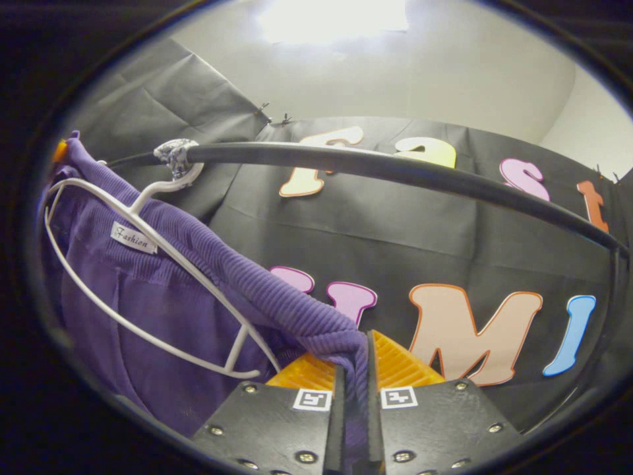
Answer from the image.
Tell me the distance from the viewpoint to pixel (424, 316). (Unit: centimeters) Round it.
Estimated at 36 centimeters.
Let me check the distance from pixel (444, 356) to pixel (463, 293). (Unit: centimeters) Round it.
approx 17 centimeters
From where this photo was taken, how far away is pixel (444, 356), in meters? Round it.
Estimated at 0.32 meters.
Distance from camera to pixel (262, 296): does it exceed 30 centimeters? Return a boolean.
False
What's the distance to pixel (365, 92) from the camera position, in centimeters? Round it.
That's 79 centimeters.
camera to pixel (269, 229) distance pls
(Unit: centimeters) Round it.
Around 64 centimeters.
